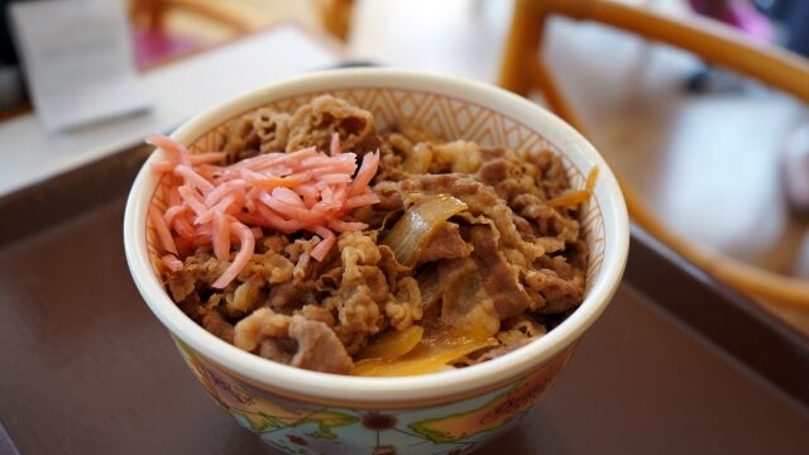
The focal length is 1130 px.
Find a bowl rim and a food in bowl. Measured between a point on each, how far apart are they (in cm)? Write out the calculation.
Bowl rim: pixel (363, 383), depth ≈ 29.3 cm
Food in bowl: pixel (369, 243), depth ≈ 32.9 cm
Difference across the image ≈ 3.6 cm
Depth difference = 32.9 - 29.3 = 3.6 cm
Straight-line distance = √(difference across the image² + depth difference²) = √(3.6² + 3.6²) = 5.1 cm
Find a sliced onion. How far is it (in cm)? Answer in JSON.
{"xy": [426, 355], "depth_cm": 32.4}
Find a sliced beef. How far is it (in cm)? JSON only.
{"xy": [292, 341], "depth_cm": 31.6}
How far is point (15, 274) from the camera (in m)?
0.415
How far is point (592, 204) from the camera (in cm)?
36.4
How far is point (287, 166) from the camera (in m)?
0.356
